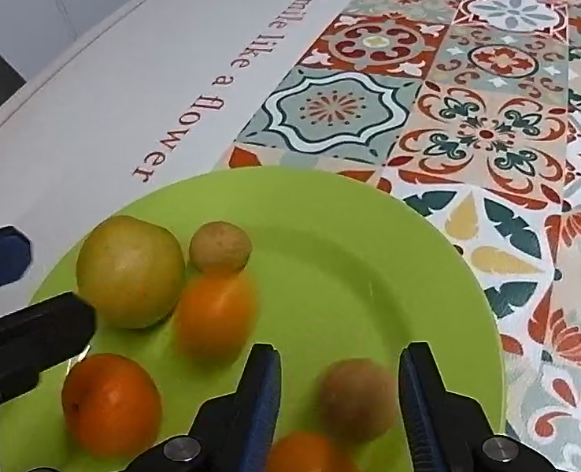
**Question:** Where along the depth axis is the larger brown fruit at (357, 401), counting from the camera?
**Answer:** 15.5 cm

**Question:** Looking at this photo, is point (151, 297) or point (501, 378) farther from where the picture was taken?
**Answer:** point (151, 297)

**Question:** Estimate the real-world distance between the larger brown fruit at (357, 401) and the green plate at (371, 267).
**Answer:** 6.6 cm

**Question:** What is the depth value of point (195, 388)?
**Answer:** 19.3 cm

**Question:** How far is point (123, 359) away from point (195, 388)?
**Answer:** 3.7 cm

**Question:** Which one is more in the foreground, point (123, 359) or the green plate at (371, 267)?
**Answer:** point (123, 359)

